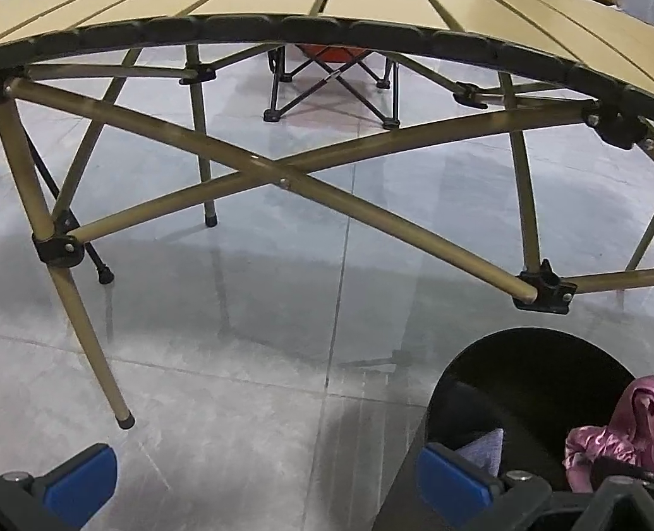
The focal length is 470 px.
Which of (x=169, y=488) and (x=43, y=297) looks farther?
(x=43, y=297)

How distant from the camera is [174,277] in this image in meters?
0.757

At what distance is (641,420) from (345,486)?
0.402 m

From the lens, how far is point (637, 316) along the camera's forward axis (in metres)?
0.776

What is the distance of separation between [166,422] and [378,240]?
48.9 centimetres

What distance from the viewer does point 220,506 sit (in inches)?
19.10

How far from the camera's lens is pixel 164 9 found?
0.194 meters

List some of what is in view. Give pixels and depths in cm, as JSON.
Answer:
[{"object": "folding camp chair", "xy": [334, 76], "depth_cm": 111.3}]

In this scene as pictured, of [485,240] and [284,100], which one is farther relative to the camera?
[284,100]

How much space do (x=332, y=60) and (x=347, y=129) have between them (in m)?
0.500

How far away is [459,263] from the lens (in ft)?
1.030

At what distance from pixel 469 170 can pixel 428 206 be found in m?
0.218

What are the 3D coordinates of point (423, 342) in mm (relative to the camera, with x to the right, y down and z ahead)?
(146, 112, 691)

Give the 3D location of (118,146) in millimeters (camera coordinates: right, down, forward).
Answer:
(-517, -319, 1095)

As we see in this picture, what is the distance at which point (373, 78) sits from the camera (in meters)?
1.442

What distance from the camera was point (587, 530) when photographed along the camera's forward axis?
0.209 ft

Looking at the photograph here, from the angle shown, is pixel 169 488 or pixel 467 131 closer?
pixel 467 131

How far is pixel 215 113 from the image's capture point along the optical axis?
4.058 ft
